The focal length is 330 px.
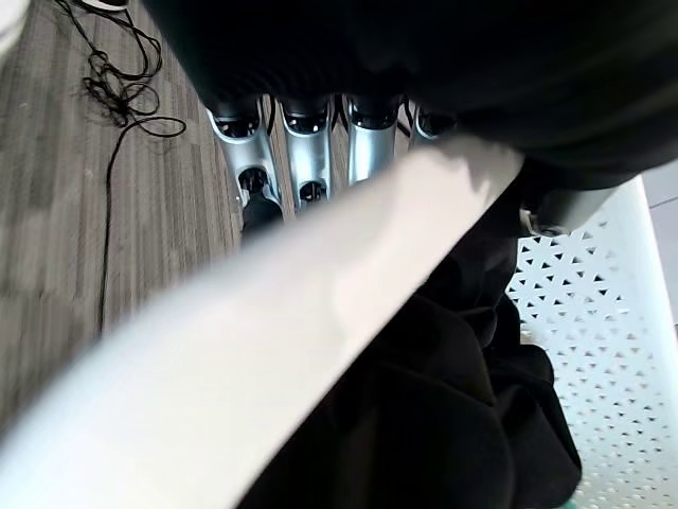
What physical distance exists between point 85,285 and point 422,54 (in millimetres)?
720

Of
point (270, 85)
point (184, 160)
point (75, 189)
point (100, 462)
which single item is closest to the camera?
point (100, 462)

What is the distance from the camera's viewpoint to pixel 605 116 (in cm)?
5.5

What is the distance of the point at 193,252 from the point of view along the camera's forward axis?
2.500 ft

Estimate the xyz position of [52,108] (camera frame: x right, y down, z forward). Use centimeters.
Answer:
(-56.2, -31.5, 62.5)

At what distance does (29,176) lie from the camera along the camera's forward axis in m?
0.57

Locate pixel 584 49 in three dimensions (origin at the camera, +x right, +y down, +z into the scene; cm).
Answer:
(3.4, -3.2, 4.7)

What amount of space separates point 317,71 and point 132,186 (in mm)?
792

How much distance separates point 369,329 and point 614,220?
18.4 centimetres

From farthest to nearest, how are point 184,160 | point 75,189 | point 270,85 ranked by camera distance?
point 184,160
point 75,189
point 270,85

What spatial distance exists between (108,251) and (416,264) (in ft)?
2.42

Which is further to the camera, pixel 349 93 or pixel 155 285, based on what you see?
pixel 155 285

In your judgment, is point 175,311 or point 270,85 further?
point 270,85

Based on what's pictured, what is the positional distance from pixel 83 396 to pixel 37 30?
0.97 m

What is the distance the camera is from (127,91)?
2.454 ft

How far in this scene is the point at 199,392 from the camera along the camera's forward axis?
0.05 meters

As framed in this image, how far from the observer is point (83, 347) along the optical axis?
22.17 inches

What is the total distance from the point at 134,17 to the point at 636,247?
1114mm

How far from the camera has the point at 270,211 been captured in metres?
0.12

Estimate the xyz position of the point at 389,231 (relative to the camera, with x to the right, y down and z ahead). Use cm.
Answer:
(0.8, -0.8, 6.3)

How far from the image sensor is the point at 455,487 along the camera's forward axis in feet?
0.26

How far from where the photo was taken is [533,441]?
0.374 feet

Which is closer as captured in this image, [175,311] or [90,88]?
[175,311]
